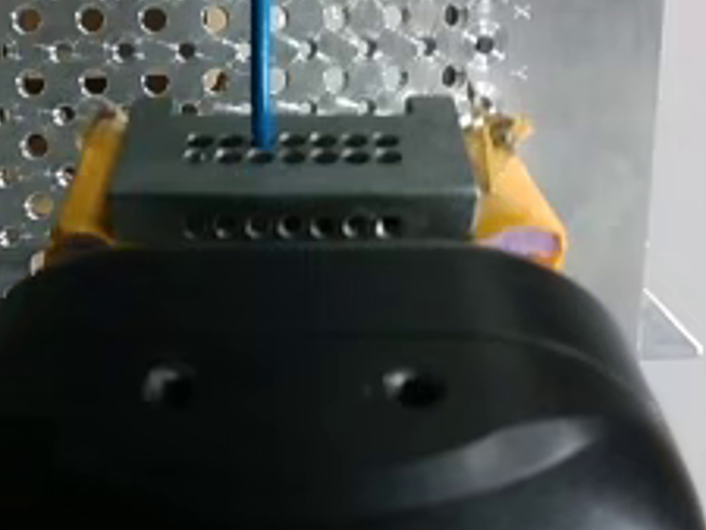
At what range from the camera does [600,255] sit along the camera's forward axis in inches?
13.64

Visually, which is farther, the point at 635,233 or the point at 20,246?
the point at 635,233

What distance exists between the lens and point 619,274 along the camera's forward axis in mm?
349

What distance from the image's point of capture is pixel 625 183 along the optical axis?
13.47 inches

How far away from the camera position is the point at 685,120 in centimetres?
35.9

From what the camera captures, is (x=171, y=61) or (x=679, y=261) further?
(x=679, y=261)

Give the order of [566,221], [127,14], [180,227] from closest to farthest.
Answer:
[180,227] → [127,14] → [566,221]

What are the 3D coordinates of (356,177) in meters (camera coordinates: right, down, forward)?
(0.000, -0.011, 0.113)

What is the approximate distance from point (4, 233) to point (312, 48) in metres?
0.120

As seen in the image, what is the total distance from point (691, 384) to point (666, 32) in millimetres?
139

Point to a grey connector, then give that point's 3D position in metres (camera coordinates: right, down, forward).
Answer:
[290,164], at (-0.008, -0.012, 0.114)

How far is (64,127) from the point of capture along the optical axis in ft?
0.982

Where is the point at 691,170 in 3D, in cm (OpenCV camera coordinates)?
(12.5, -3.5, 36.5)

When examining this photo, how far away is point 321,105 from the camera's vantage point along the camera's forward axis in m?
0.316

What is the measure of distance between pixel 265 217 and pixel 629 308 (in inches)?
10.47

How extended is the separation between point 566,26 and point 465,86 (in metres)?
0.039

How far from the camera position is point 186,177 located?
0.111 metres

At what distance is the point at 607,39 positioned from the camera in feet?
1.079
